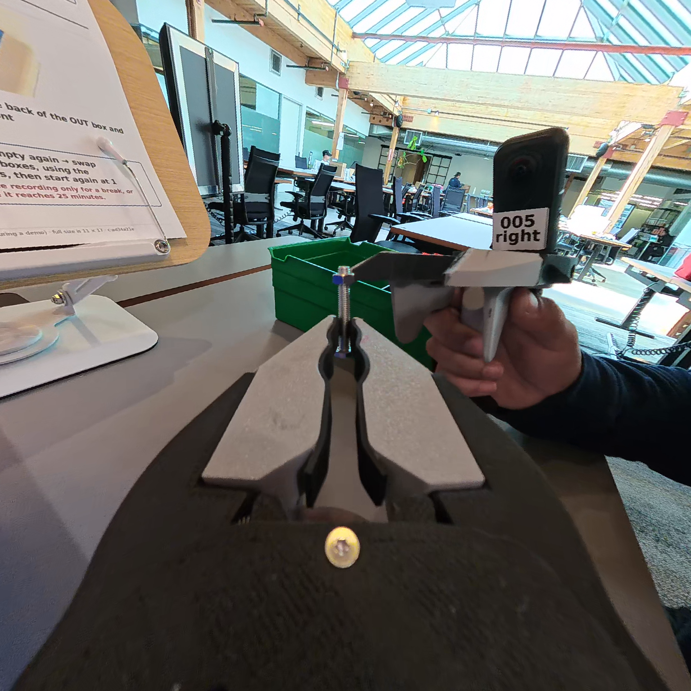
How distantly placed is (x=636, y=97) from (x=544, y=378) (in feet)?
24.752

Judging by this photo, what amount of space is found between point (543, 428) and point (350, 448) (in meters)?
0.178

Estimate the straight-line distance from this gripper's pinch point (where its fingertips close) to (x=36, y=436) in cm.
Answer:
24.6

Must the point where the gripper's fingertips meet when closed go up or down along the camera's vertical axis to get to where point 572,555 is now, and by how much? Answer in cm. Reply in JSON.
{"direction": "down", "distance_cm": 5.3}

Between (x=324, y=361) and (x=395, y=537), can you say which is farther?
(x=324, y=361)

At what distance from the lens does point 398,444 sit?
0.237 ft

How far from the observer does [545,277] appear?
0.155 meters

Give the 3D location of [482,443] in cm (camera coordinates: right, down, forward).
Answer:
(3.4, 2.4, 7.3)

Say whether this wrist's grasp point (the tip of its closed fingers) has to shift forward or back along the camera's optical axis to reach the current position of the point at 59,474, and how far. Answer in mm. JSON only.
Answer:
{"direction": "forward", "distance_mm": 40}

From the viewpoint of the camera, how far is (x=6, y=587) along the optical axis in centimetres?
14.3

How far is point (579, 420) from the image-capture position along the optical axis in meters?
0.250

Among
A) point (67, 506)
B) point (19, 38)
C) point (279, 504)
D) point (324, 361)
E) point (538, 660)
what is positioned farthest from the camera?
point (19, 38)

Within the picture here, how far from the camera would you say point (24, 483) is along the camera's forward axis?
18.4 cm

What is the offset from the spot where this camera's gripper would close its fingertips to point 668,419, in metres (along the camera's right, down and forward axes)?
(0.278, 0.078, 0.096)

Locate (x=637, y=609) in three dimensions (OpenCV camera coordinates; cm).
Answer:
(18.7, 16.9, 18.6)

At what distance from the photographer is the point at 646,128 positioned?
4980 millimetres

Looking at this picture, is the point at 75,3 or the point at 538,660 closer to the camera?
the point at 538,660

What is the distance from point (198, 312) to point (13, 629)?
0.330 metres

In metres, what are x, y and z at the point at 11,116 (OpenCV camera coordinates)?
(-0.228, -0.157, 0.198)

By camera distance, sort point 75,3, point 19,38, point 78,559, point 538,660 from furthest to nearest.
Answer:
point 75,3
point 19,38
point 78,559
point 538,660

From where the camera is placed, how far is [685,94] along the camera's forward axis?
438.1 cm

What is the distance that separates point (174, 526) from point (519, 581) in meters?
0.062

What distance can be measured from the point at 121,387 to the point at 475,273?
1.003ft

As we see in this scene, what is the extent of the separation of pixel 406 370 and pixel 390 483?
0.038 m

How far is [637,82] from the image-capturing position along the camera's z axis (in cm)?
489.4

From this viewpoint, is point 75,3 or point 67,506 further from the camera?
point 75,3

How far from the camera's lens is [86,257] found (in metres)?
0.211
